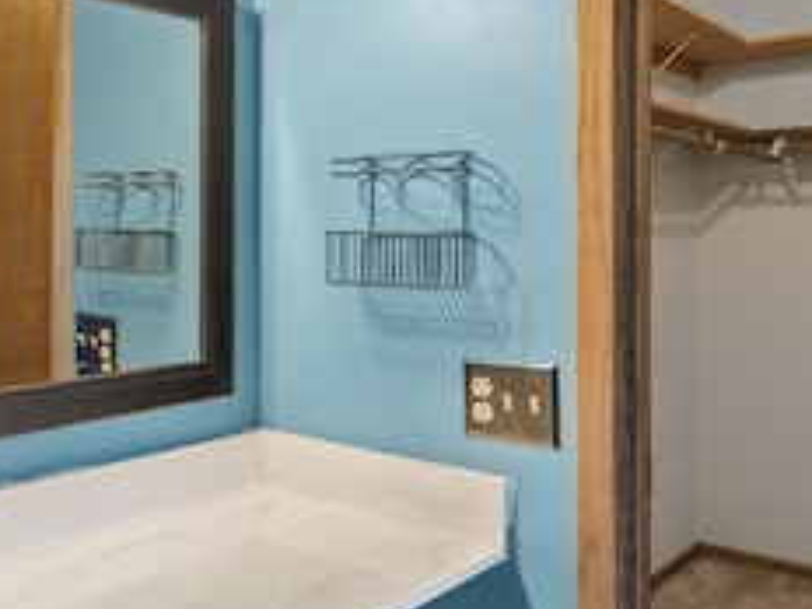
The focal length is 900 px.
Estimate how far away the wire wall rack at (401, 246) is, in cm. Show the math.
Edge pixels: (324, 235), (477, 235)
Physical span ≈ 26.8 cm
Span in the image = 477 - 324 = 153 px
Distance = focal length · physical span / span in the image = 900 · 26.8 / 153 = 157.6 cm
